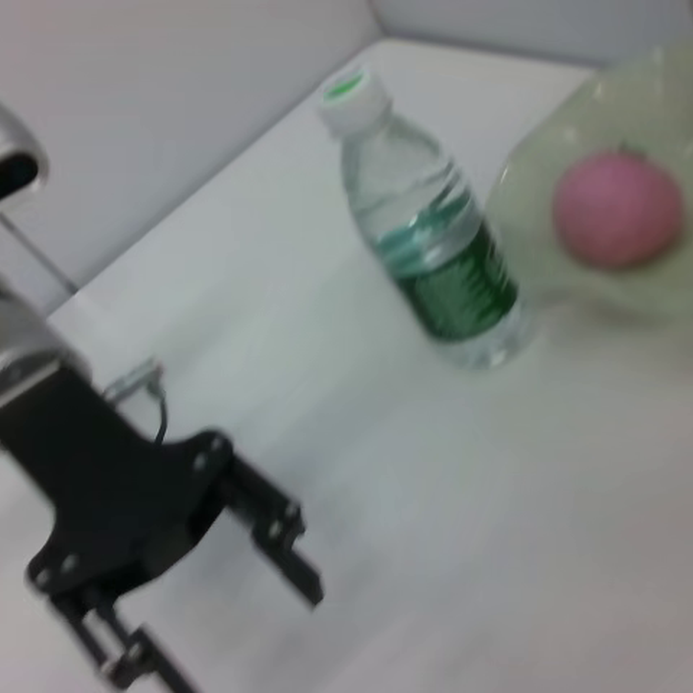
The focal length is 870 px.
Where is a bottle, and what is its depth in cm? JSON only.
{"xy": [432, 246], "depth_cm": 42.8}
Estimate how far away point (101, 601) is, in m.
0.317
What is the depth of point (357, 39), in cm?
86.7
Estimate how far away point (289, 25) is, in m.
0.824
